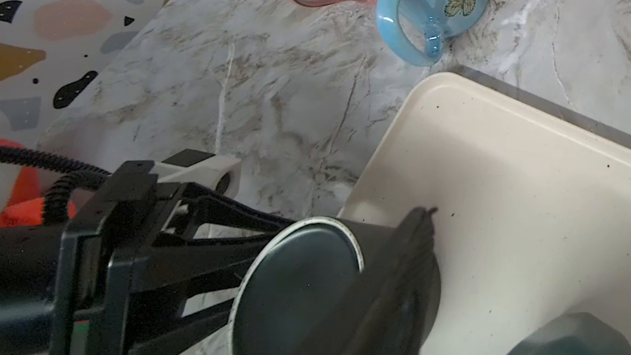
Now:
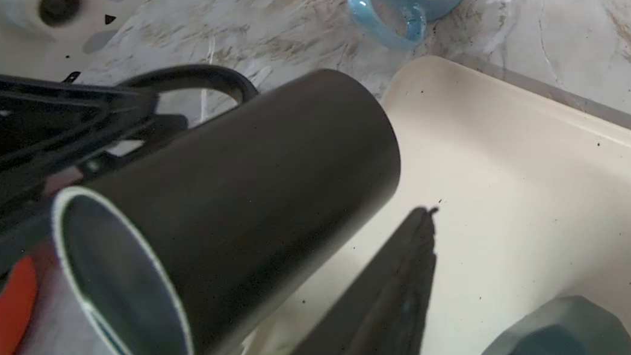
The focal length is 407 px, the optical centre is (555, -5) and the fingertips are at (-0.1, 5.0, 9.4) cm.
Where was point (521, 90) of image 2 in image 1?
[534, 109]
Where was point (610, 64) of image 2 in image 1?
[620, 88]
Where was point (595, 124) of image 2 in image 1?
[605, 146]
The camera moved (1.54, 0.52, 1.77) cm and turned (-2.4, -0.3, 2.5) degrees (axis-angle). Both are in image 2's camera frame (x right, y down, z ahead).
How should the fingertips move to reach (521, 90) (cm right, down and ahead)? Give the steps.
Match in image 1: (534, 109)
Lens distortion: small
With the camera's turn undone = (534, 109) rotated by (2.4, 0.3, -2.5) degrees = (541, 92)
Shift in x = 541 - 521 = 20 px
Pixels from centre = 541 - 555 = -14 px
Depth = (focal length * move right - pixels from centre * move ahead) / shift = (407 * 1.54 - (-14) * 1.77) / 20 = (626.78 - (-24.78)) / 20 = 651.56 / 20 = 32.6 cm
Right of the camera ~ -2.7 cm
Down from the camera ~ 7.1 cm
From the fingertips = (right, down, depth) - fingertips = (-2.7, 7.1, 32.6) - (-0.1, 5.0, 9.4) = (-2.6, 2.1, 23.2) cm
Would the fingertips close on that exact spot? no
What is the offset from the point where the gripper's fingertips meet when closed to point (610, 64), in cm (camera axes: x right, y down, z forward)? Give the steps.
Match in image 1: (620, 88)
Lens distortion: small
With the camera's turn undone = (620, 88) rotated by (2.4, 0.3, -2.5) degrees = (625, 67)
Shift in x = 625 - 610 = 15 px
Pixels from centre = 625 - 555 = 70 px
Depth = (focal length * move right - pixels from centre * move ahead) / shift = (407 * 1.54 - 70 * 1.77) / 15 = (626.78 - 123.9) / 15 = 502.88 / 15 = 33.5 cm
Right of the camera ~ 4.5 cm
Down from the camera ~ 5.3 cm
From the fingertips = (right, down, depth) - fingertips = (4.5, 5.3, 33.5) - (-0.1, 5.0, 9.4) = (4.6, 0.3, 24.1) cm
Would the fingertips close on that exact spot? no
